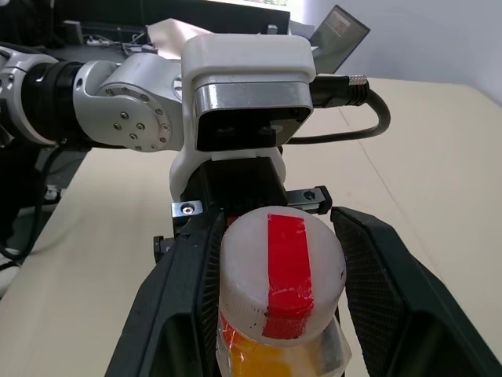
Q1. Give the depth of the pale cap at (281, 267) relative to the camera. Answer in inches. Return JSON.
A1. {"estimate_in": 3.1}

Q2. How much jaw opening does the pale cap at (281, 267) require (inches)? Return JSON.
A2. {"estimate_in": 1.3}

